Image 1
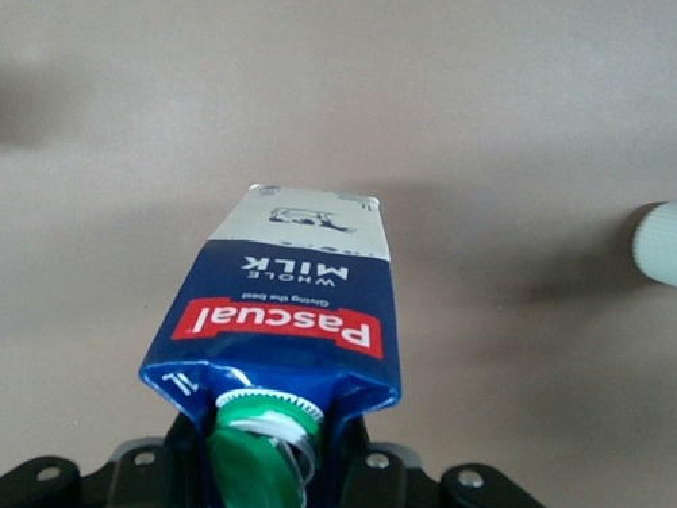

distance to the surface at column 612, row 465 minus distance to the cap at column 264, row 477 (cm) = 45.2
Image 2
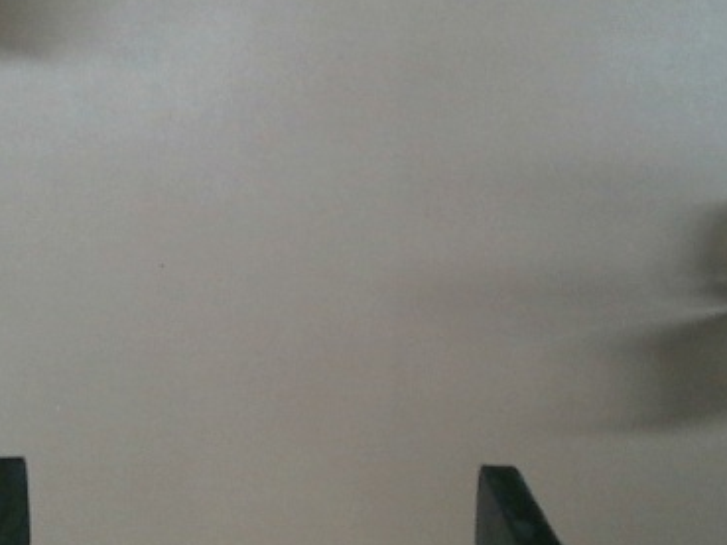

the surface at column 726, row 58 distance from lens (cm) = 58.4
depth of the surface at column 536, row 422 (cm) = 64.7
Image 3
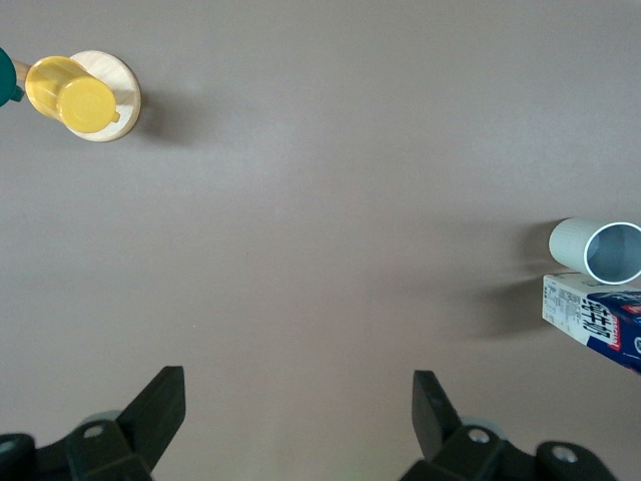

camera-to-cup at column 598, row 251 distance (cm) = 57.3
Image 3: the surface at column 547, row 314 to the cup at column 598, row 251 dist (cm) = 11.9
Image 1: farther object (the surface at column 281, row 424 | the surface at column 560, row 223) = surface at column 560, row 223
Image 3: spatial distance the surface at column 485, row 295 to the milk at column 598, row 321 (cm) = 15.9
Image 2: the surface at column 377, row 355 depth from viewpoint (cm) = 63.3
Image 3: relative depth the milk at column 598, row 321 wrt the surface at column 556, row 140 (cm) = -8.7
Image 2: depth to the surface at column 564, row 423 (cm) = 64.7
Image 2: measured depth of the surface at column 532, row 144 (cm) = 59.6
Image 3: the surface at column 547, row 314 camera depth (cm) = 59.8
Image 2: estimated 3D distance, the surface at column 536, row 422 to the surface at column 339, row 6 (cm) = 36.9
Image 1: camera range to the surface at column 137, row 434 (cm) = 55.7
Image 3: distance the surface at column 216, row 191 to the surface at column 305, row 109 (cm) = 18.7
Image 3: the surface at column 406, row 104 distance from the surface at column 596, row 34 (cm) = 27.8
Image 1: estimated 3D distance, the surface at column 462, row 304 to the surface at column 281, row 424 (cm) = 42.8
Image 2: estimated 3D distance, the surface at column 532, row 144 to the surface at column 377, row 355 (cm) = 20.8
